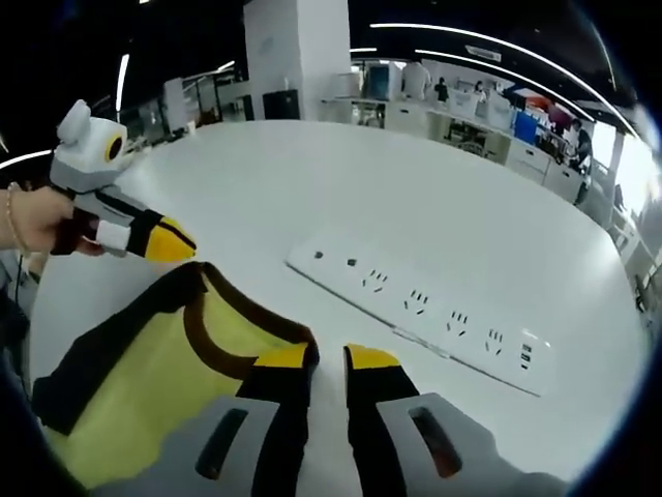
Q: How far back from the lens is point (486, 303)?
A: 0.163 metres
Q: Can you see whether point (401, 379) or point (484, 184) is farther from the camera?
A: point (484, 184)
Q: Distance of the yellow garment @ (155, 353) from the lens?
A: 0.132 metres
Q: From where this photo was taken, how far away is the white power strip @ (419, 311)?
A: 0.168 metres
